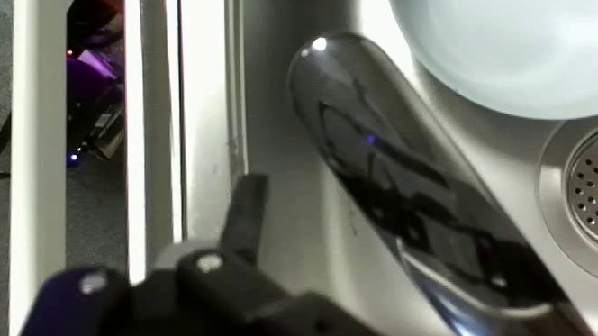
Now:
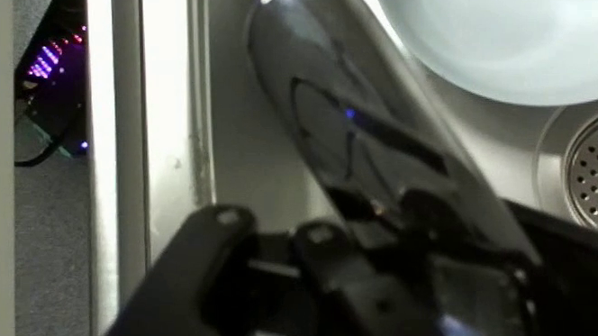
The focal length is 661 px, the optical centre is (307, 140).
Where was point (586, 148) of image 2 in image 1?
[584, 160]
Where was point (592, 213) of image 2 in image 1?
[589, 223]
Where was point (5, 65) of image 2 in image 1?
[59, 72]
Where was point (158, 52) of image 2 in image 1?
[195, 63]
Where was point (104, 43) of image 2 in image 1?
[137, 53]
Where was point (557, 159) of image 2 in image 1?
[558, 171]
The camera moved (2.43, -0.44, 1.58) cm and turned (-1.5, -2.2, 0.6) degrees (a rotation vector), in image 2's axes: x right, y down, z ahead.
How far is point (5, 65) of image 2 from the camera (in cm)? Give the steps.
Same point in image 1: (59, 72)
Lens distortion: small
With the camera's turn undone = (59, 72) rotated by (1.5, 2.2, -0.6) degrees = (86, 58)
Shift in x = 86 − 5 = 81 px
Pixels from centre = 86 − 307 = -221 px
Depth = (focal length × move right − pixels from centre × move ahead) ÷ shift = (661 × 2.43 − (-221) × 1.58) ÷ 81 = (1606.23 − (-349.18)) ÷ 81 = 1955.41 ÷ 81 = 24.1 cm
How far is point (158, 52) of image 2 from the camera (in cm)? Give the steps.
Same point in image 1: (195, 63)
Lens distortion: small
With the camera's turn undone = (195, 63) rotated by (1.5, 2.2, -0.6) degrees = (220, 47)
Shift in x = 220 − 158 = 62 px
Pixels from centre = 220 − 307 = -87 px
Depth = (focal length × move right − pixels from centre × move ahead) ÷ shift = (661 × 2.43 − (-87) × 1.58) ÷ 62 = (1606.23 − (-137.46)) ÷ 62 = 1743.69 ÷ 62 = 28.1 cm
